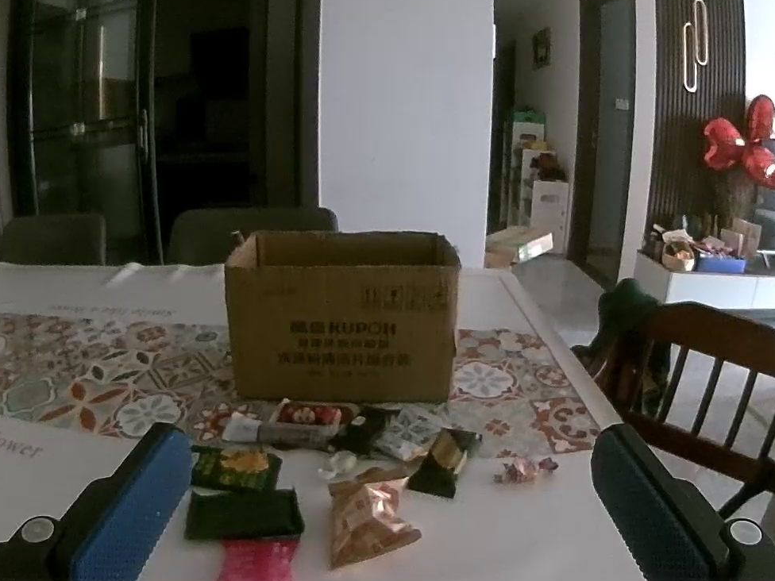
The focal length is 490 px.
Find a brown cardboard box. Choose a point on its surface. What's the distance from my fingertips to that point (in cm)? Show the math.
Where the fingertips would meet: at (395, 415), depth ≈ 12.9 cm
Brown cardboard box: at (333, 316), depth ≈ 46.9 cm
Ahead = object depth - fingertip depth = 46.9 - 12.9 = 34.0 cm
Right of the fingertips ≈ -5.7 cm
Down from the fingertips ≈ -0.2 cm
Total distance = √(ahead² + right² + down²) = √(34.0² + (-5.7)² + (-0.2)²) = 34.5 cm
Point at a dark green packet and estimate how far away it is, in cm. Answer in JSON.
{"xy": [439, 470], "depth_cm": 38.6}
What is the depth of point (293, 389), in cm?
49.6
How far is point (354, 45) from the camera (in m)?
1.516
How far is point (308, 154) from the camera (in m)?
1.631
